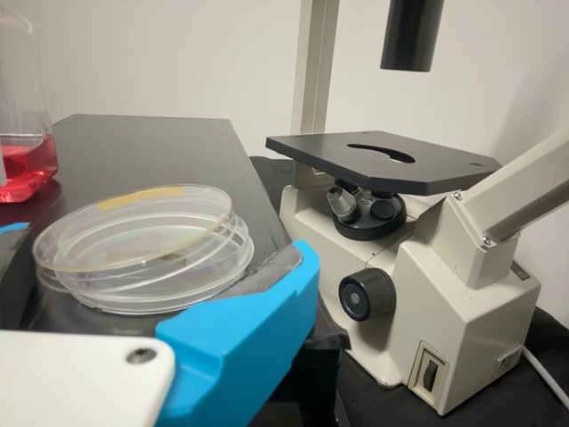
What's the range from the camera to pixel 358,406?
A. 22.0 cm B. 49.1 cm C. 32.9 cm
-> C
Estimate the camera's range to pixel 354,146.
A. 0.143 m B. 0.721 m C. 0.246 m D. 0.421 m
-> D
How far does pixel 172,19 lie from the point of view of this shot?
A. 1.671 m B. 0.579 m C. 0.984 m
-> C
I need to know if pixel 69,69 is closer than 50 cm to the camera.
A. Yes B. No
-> B
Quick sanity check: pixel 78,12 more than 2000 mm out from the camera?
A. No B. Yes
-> A
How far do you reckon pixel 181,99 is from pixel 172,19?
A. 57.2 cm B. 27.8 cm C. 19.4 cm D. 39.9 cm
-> C
